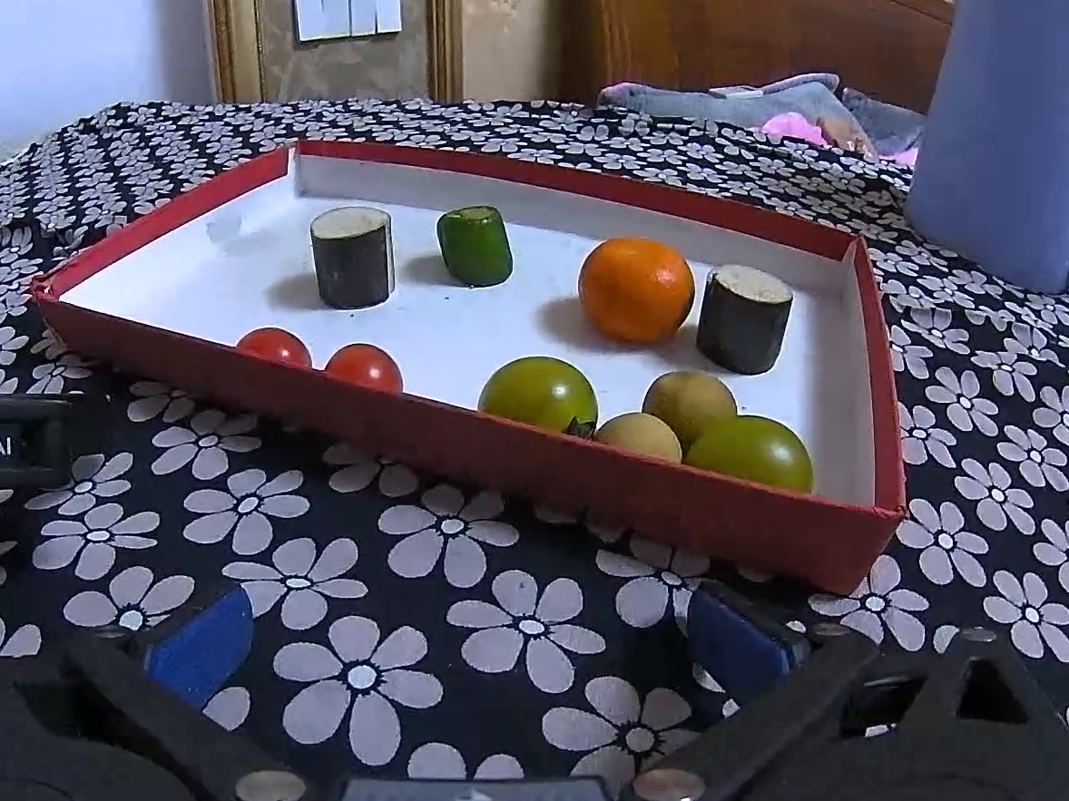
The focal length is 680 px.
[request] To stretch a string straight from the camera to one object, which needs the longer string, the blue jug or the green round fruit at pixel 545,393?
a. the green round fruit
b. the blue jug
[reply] b. the blue jug
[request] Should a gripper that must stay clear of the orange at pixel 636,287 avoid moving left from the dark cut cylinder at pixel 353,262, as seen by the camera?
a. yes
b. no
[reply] b. no
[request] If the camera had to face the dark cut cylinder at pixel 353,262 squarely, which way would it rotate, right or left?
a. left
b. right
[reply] a. left
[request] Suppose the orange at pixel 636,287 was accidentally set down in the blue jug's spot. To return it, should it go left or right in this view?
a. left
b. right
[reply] a. left
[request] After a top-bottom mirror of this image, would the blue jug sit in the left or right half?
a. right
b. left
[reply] a. right
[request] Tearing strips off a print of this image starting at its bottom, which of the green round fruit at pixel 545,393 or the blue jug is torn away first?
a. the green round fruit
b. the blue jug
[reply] a. the green round fruit
